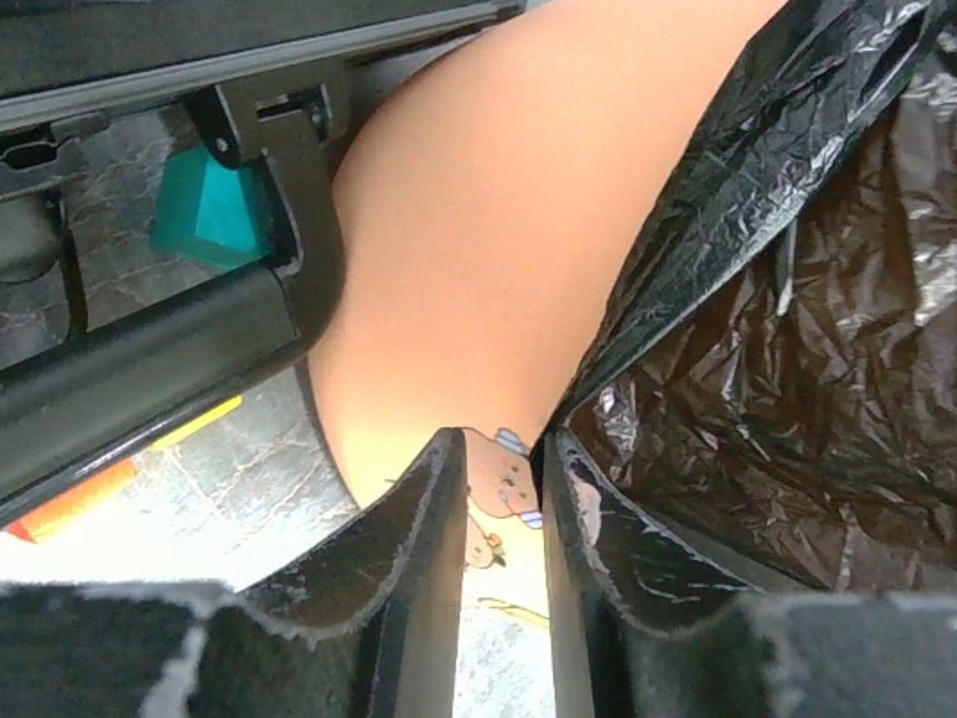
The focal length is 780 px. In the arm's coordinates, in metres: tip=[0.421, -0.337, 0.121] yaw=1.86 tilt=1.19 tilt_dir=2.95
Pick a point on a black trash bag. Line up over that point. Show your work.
Black trash bag: at (909, 455)
Going straight down, the gripper lands at: (501, 445)
Error right in the picture ≈ 0.003 m
Error up in the picture ≈ 0.000 m
Picture right, in the arm's axes = (cos(yaw), sin(yaw)) = (cos(1.86), sin(1.86)) = (-0.285, 0.958)
Picture up, in the arm's axes = (-sin(yaw), cos(yaw)) = (-0.958, -0.285)
Move = error right · picture right + error up · picture up = 0.003 · (-0.285, 0.958) + 0.000 · (-0.958, -0.285) = (-0.001, 0.003) m
New position = tip + move = (0.421, -0.337) + (-0.001, 0.003) = (0.420, -0.334) m
Distance to move = √((-0.001)² + 0.003²) = 0.003 m
Already lined up (within 0.02 m)? 0.003 < 0.02, so yes
